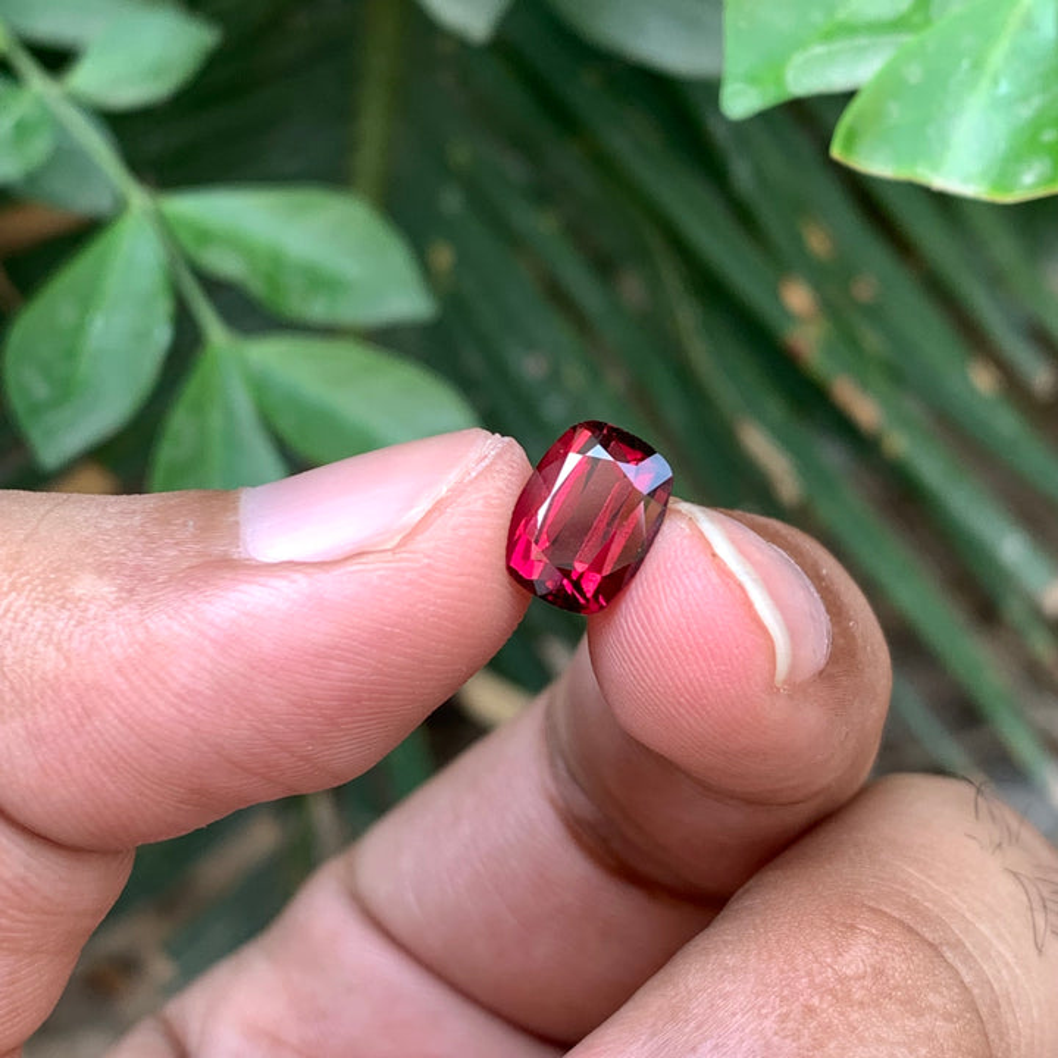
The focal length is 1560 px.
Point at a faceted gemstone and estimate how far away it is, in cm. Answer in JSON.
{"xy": [588, 516], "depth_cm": 9.0}
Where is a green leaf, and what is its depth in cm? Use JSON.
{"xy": [304, 252], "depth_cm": 10.6}
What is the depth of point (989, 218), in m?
0.140
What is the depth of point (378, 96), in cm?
15.3
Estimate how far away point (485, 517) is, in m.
0.093
